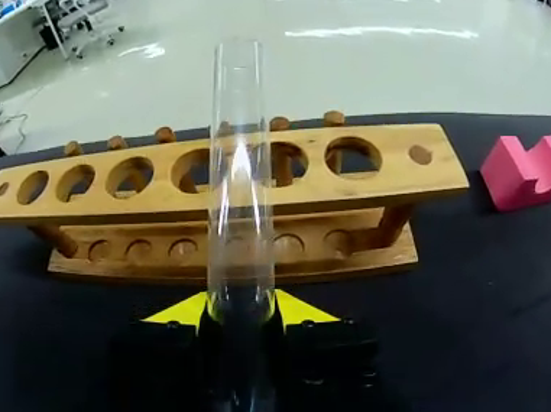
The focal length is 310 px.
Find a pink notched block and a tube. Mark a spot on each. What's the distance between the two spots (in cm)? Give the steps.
Pink notched block: at (508, 172), depth ≈ 15.6 cm
Tube: at (242, 265), depth ≈ 9.7 cm
Difference in the image plane ≈ 18.5 cm
Depth difference = 15.6 − 9.7 = 5.9 cm
Distance = √(difference in the image plane² + depth difference²) = √(18.5² + 5.9²) = 19.4 cm
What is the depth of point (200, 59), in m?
1.944
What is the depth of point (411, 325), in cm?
13.8
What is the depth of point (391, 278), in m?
0.157
